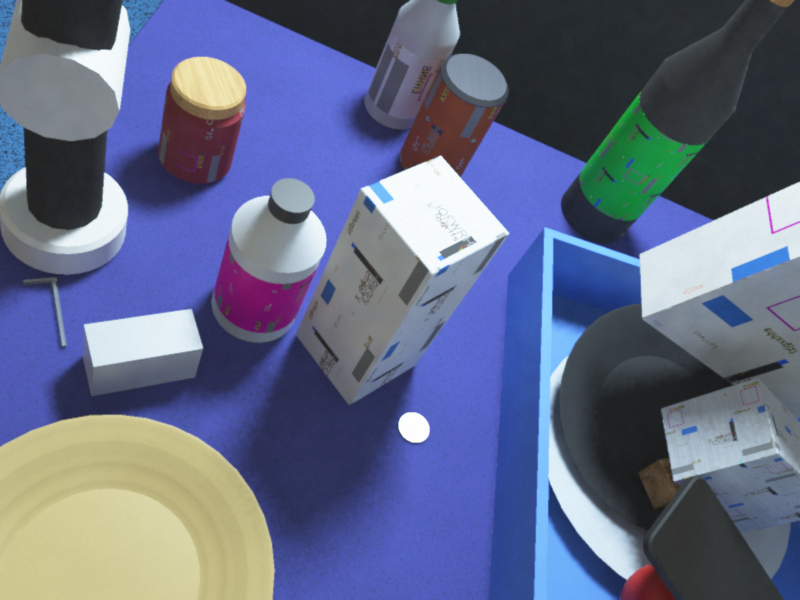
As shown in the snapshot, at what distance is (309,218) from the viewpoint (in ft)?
1.901

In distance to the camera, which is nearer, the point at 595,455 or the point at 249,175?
the point at 595,455

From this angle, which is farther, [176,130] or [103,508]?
[176,130]

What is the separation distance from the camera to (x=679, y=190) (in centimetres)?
110.3

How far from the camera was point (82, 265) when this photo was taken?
2.048 ft

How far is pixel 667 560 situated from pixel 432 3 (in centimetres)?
50.6

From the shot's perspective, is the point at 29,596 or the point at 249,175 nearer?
the point at 29,596

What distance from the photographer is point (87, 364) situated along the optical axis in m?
0.580

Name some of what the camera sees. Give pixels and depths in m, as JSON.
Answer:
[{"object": "block", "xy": [141, 351], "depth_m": 0.568}, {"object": "coin", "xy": [413, 427], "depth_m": 0.656}]

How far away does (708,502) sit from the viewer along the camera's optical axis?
22.74 inches

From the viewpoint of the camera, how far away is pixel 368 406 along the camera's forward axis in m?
0.655

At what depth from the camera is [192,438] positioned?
0.568 m

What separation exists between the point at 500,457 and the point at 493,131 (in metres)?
0.387

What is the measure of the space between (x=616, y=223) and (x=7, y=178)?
4.149 feet

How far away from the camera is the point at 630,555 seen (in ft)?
2.107

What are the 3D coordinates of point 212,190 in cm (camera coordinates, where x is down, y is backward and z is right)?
(-9.6, -72.2, -16.5)

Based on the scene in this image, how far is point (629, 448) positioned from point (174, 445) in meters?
0.375

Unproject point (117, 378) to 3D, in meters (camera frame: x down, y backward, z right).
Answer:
(0.055, -0.577, -0.199)
